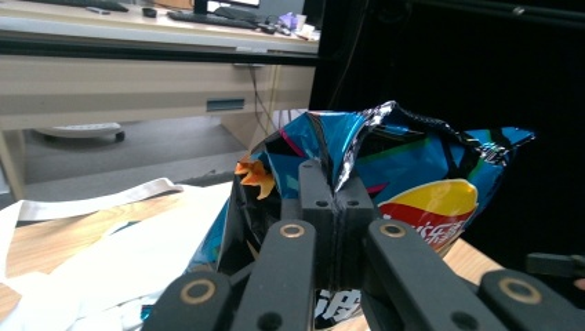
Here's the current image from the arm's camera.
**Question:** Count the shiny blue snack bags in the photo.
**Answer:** There is one shiny blue snack bag.

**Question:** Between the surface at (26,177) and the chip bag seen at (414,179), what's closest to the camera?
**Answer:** chip bag seen at (414,179)

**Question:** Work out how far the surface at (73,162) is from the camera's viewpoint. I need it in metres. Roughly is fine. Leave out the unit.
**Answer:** 1.45

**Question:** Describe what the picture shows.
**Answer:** A black gripper is closed on the crinkled top of a blue foil snack package above a wooden surface with white fabric on it, with an office desk in the background.

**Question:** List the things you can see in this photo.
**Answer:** In view are a shiny blue chip bag, a black gripper, white fabric with a strap, a wooden surface, and a desk with a keyboard and other items on it.

